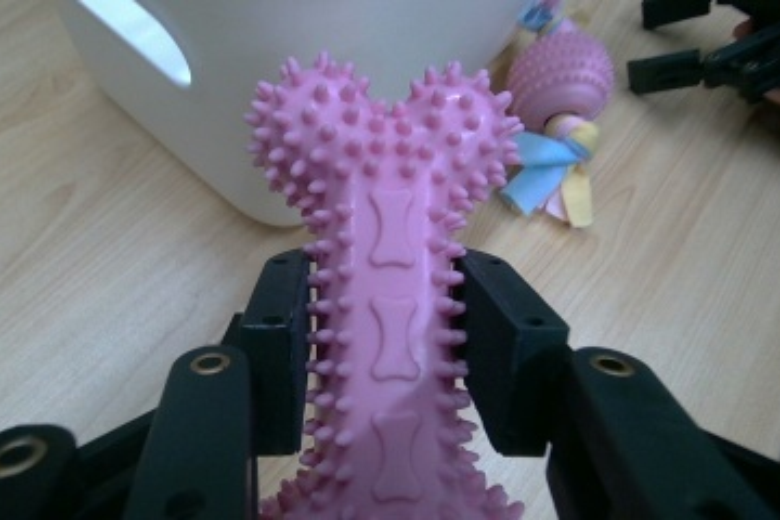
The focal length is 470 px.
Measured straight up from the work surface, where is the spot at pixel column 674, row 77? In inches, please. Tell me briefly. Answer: Its height is 1.1in.
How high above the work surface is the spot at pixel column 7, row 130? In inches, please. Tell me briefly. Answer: It's 0.0in up.
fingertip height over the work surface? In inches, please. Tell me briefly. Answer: The drop is 4.6in.
